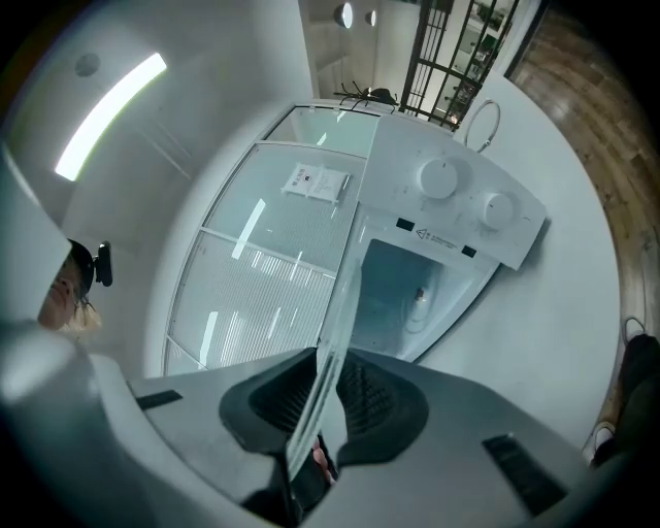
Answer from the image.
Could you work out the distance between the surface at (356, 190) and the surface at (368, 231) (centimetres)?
108.3 cm
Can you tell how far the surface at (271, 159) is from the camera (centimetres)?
122.7 cm
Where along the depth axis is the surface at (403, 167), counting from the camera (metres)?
0.128 m
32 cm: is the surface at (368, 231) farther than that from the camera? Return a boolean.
False
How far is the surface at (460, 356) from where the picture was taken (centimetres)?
21.0 cm
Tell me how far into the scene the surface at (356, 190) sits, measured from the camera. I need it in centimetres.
111.1 cm
